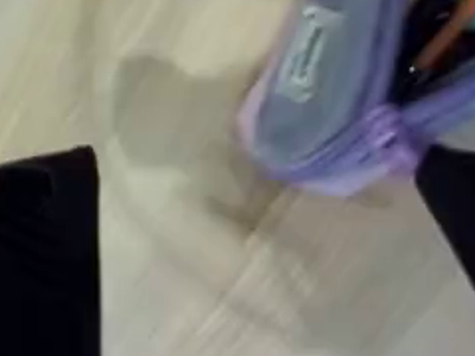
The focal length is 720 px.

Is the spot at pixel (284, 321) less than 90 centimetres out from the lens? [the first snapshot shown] yes
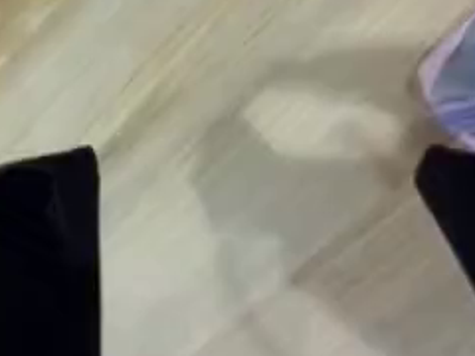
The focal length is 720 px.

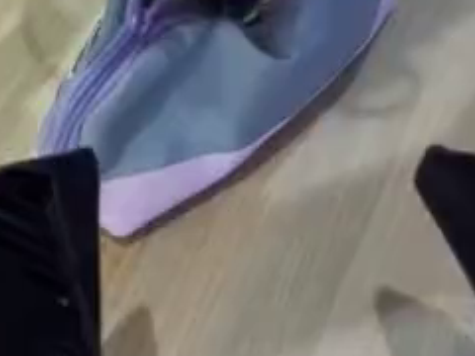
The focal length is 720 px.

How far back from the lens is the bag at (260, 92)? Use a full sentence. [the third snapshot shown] From where the picture was taken, the bag at (260, 92) is about 31.2 centimetres away.
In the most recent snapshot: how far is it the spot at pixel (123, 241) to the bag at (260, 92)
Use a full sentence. distance from the spot at pixel (123, 241) to the bag at (260, 92) is roughly 9.4 centimetres
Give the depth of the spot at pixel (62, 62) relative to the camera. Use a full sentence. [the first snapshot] From the lens, the spot at pixel (62, 62) is about 38.7 centimetres away.
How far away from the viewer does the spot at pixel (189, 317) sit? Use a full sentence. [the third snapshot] The z-distance from the camera to the spot at pixel (189, 317) is 31.6 centimetres.
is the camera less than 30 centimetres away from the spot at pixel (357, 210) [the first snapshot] no
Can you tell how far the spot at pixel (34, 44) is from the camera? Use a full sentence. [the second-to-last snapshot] The depth of the spot at pixel (34, 44) is 47.6 centimetres.
